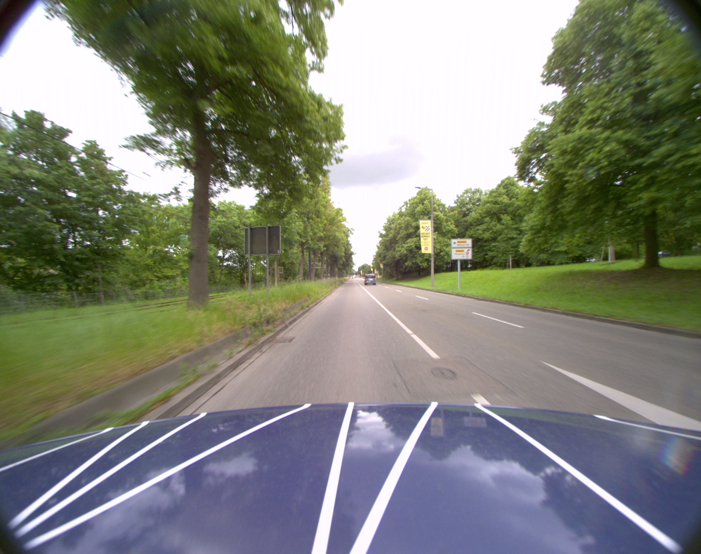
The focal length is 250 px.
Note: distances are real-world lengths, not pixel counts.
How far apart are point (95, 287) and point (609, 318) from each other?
28178 millimetres

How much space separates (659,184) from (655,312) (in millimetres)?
5077

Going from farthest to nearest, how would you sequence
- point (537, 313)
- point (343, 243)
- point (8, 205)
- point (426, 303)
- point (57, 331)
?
point (343, 243), point (8, 205), point (426, 303), point (537, 313), point (57, 331)

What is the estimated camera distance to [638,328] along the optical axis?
22.7 ft

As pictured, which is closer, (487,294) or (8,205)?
(487,294)

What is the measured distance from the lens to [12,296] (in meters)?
13.6

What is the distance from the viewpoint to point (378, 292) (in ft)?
70.8

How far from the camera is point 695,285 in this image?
30.3 feet

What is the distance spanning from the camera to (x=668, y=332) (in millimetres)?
6232

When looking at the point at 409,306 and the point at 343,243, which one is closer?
the point at 409,306

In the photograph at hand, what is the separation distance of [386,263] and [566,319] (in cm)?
5567

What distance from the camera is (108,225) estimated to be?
17918 mm

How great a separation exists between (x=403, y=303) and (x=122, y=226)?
69.1 feet

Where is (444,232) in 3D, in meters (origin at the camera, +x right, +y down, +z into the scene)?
(17.01, -8.75, 45.41)

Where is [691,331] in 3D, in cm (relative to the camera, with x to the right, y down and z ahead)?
(820, 124, 593)

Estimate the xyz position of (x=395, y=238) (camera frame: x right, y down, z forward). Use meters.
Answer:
(9.39, -8.91, 53.41)

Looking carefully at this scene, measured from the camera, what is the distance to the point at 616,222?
11.3 m

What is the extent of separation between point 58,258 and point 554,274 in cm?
3196

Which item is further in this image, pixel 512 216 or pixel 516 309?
pixel 512 216

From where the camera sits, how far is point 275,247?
34.5 ft

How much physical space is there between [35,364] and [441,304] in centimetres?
1244

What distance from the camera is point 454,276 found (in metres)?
30.9

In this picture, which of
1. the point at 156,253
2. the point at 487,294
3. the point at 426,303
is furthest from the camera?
the point at 156,253
